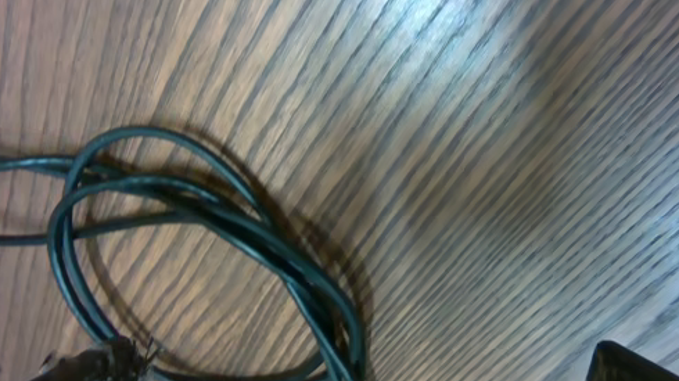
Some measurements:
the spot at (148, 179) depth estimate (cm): 16.7
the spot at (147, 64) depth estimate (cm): 15.6
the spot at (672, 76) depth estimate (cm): 10.4
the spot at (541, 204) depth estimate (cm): 12.6
